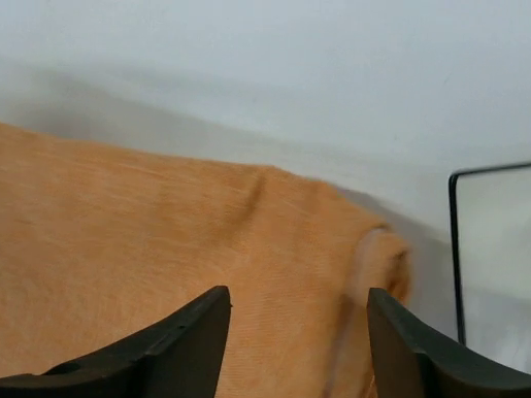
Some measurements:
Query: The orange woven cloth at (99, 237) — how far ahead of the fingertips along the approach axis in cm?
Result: 11cm
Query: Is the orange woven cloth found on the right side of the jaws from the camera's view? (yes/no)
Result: no
